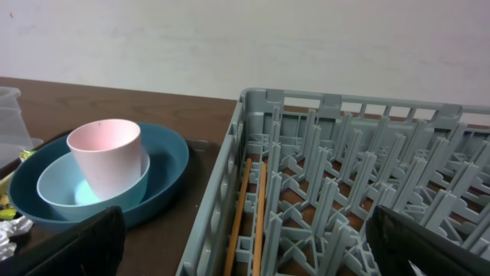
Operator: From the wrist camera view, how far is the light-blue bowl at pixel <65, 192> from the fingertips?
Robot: That's about 11 in.
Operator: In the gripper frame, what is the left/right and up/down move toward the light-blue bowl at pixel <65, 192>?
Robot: It's 8 in to the left and 4 in down in the gripper's frame.
